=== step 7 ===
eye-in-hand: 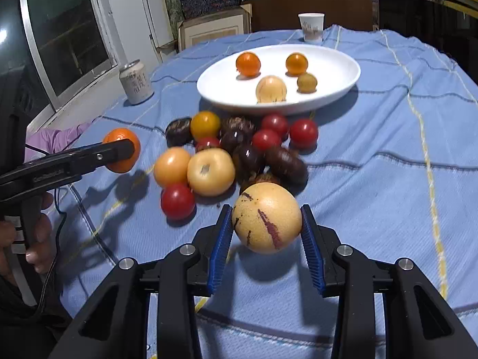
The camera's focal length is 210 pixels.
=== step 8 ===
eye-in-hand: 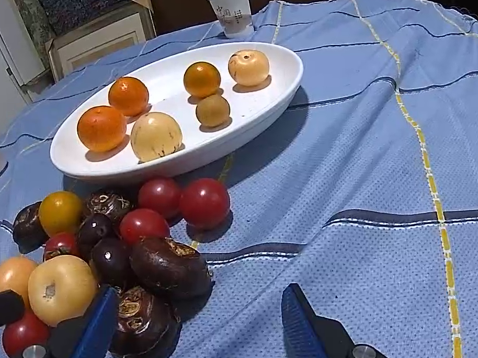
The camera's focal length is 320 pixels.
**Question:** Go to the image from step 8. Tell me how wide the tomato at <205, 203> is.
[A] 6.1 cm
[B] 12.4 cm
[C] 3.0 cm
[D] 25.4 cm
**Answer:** C

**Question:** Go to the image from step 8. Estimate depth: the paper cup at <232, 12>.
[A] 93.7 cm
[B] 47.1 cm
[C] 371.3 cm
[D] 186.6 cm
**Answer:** B

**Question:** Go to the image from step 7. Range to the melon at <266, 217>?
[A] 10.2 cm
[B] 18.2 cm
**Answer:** A

